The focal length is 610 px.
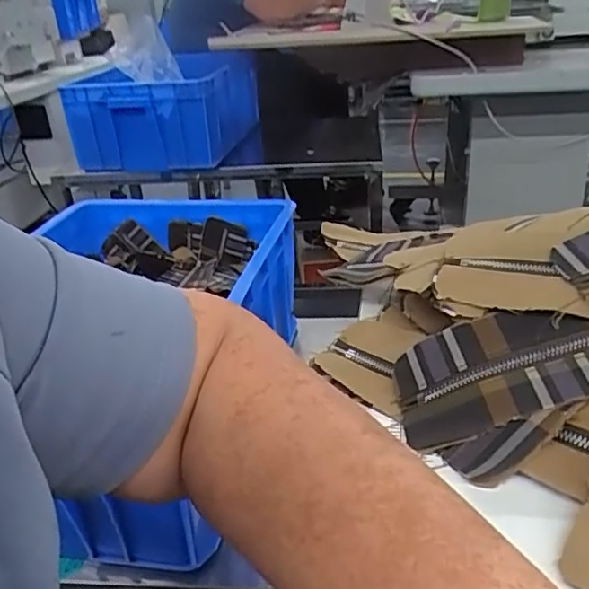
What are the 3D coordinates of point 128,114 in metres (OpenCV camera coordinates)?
(-0.339, -0.369, 1.239)

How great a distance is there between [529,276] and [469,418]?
3.73 inches

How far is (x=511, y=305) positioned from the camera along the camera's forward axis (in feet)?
1.138

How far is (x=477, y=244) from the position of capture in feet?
1.282

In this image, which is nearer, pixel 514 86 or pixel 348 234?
pixel 348 234

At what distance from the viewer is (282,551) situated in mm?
235

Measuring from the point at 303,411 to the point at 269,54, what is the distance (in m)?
1.535

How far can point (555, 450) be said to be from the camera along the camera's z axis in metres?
0.308

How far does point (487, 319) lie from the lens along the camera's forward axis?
0.352 metres

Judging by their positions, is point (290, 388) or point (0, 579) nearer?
point (0, 579)

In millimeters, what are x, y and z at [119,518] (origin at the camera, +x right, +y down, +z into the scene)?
(-164, 211, 569)

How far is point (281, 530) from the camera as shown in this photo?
0.775 feet

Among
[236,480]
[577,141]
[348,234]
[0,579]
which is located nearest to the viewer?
[0,579]

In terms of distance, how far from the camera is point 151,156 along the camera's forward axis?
4.178 ft

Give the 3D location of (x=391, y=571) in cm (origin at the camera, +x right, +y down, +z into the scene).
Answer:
(3.3, 9.4, 20.5)

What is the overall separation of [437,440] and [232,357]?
0.127 metres

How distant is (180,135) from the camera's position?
4.083 feet

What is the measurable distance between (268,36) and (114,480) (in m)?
1.297

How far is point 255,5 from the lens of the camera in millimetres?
1568

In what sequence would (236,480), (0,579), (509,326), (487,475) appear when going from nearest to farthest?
(0,579), (236,480), (487,475), (509,326)

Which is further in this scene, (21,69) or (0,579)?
(21,69)

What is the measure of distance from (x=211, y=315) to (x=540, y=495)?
18.3 centimetres

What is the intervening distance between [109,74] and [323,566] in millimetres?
1489
